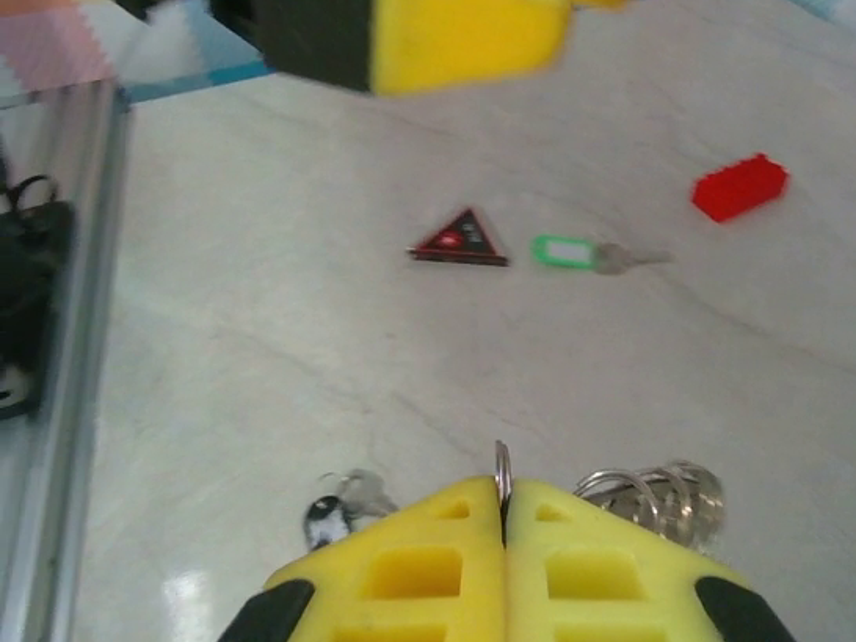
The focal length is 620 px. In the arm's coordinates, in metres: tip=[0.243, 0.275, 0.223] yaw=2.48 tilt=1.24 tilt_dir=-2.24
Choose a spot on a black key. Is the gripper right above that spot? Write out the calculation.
Black key: at (326, 514)
Where the gripper would land: below the picture
Gap right in the picture ≈ -0.088 m
Gap up in the picture ≈ 0.094 m
Picture right, in the arm's axes = (cos(yaw), sin(yaw)) = (cos(2.48), sin(2.48)) = (-0.789, 0.614)
Picture up, in the arm's axes = (-sin(yaw), cos(yaw)) = (-0.614, -0.789)
Move = gap right × picture right + gap up × picture up = -0.088 × (-0.789, 0.614) + 0.094 × (-0.614, -0.789) = (0.012, -0.128) m
New position = tip + move = (0.243, 0.275) + (0.012, -0.128) = (0.255, 0.147) m
Distance to move = √(0.012² + (-0.128)²) = 0.129 m
Lined up (within 0.02 m)? 0.129 ≥ 0.02, so no
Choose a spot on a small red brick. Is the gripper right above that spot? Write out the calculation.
Small red brick: at (739, 187)
Where the gripper would land: below the picture
Gap right in the picture ≈ 0.172 m
Gap up in the picture ≈ 0.315 m
Picture right, in the arm's axes = (cos(yaw), sin(yaw)) = (cos(2.48), sin(2.48)) = (-0.789, 0.614)
Picture up, in the arm's axes = (-sin(yaw), cos(yaw)) = (-0.614, -0.789)
Move = gap right × picture right + gap up × picture up = 0.172 × (-0.789, 0.614) + 0.315 × (-0.614, -0.789) = (-0.329, -0.143) m
New position = tip + move = (0.243, 0.275) + (-0.329, -0.143) = (-0.086, 0.132) m
Distance to move = √((-0.329)² + (-0.143)²) = 0.359 m
Lined up (within 0.02 m)? 0.359 ≥ 0.02, so no
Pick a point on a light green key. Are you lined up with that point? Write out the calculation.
Light green key: at (568, 251)
Where the gripper would land: below the picture
Gap right in the picture ≈ 0.047 m
Gap up in the picture ≈ 0.270 m
Picture right, in the arm's axes = (cos(yaw), sin(yaw)) = (cos(2.48), sin(2.48)) = (-0.789, 0.614)
Picture up, in the arm's axes = (-sin(yaw), cos(yaw)) = (-0.614, -0.789)
Move = gap right × picture right + gap up × picture up = 0.047 × (-0.789, 0.614) + 0.270 × (-0.614, -0.789) = (-0.203, -0.184) m
New position = tip + move = (0.243, 0.275) + (-0.203, -0.184) = (0.040, 0.091) m
Distance to move = √((-0.203)² + (-0.184)²) = 0.274 m
Lined up (within 0.02 m)? 0.274 ≥ 0.02, so no
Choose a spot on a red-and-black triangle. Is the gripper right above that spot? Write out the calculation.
Red-and-black triangle: at (461, 239)
Where the gripper would land: below the picture
Gap right in the picture ≈ -0.027 m
Gap up in the picture ≈ 0.285 m
Picture right, in the arm's axes = (cos(yaw), sin(yaw)) = (cos(2.48), sin(2.48)) = (-0.789, 0.614)
Picture up, in the arm's axes = (-sin(yaw), cos(yaw)) = (-0.614, -0.789)
Move = gap right × picture right + gap up × picture up = -0.027 × (-0.789, 0.614) + 0.285 × (-0.614, -0.789) = (-0.154, -0.241) m
New position = tip + move = (0.243, 0.275) + (-0.154, -0.241) = (0.089, 0.034) m
Distance to move = √((-0.154)² + (-0.241)²) = 0.286 m
Lined up (within 0.02 m)? 0.286 ≥ 0.02, so no
